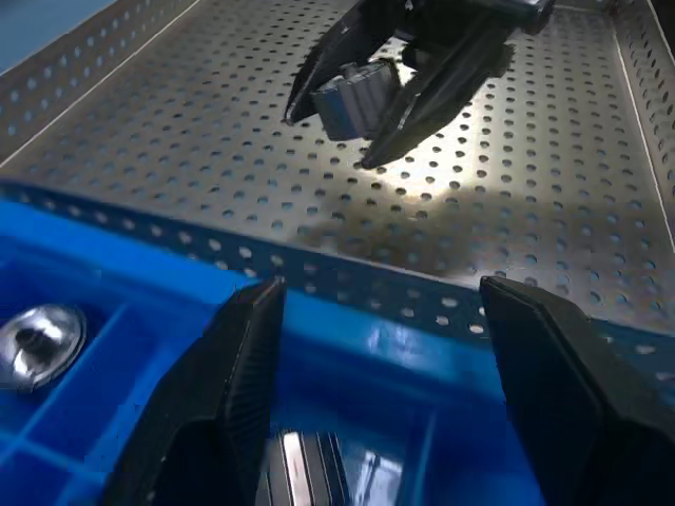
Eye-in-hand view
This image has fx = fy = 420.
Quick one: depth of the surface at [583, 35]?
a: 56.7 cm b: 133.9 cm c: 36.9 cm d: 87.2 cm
c

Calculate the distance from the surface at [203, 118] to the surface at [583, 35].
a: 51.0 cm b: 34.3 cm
b

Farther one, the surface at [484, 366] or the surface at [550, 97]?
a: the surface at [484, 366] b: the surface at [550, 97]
b

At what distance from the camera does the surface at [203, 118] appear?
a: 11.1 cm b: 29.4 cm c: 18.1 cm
b

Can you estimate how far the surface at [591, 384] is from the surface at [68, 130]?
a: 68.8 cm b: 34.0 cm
b

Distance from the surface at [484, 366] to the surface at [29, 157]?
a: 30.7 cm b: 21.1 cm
a

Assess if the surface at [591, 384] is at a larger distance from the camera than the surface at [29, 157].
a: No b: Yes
a

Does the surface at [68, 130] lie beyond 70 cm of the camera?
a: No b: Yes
a

